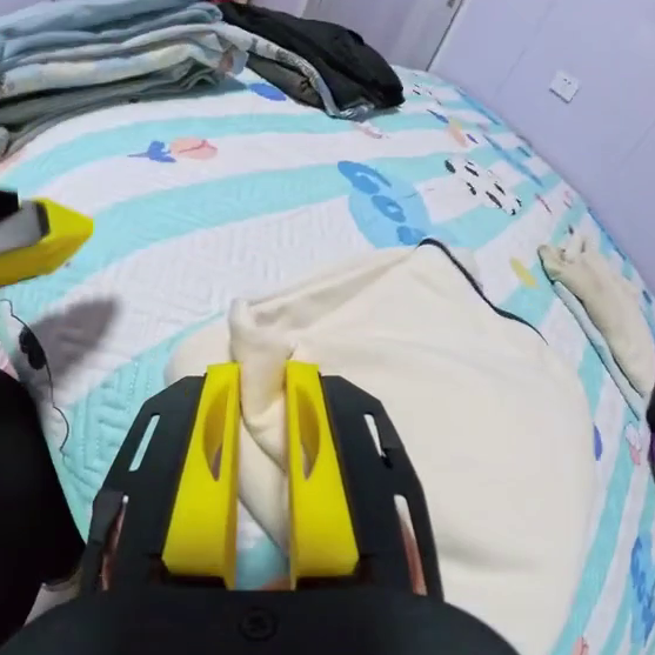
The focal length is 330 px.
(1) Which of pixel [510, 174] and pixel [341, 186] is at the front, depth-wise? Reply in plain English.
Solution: Pixel [341, 186] is in front.
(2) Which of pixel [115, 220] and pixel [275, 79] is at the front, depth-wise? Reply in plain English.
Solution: Pixel [115, 220] is in front.
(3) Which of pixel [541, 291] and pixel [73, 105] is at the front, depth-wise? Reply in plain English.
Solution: Pixel [73, 105] is in front.
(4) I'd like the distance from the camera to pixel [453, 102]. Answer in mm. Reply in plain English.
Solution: About 969 millimeters from the camera.
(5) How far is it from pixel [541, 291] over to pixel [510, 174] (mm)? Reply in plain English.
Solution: Just about 432 millimeters.
